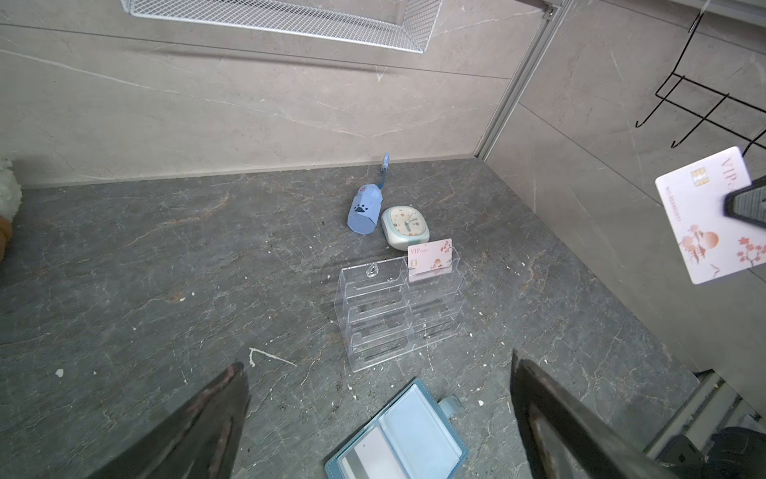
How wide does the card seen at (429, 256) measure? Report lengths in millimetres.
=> Approximately 55 millimetres.
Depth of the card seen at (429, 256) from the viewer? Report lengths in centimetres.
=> Approximately 43.6 centimetres.
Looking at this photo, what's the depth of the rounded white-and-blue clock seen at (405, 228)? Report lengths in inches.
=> Approximately 22.1 inches.
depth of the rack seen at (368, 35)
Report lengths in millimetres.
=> Approximately 460 millimetres.
